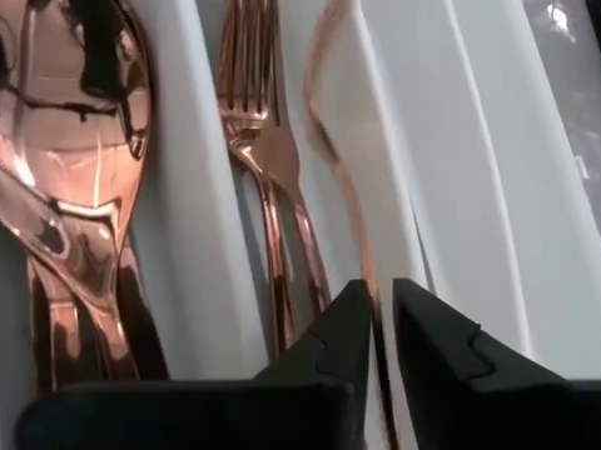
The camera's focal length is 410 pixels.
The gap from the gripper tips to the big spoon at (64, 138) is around 8.4 cm.
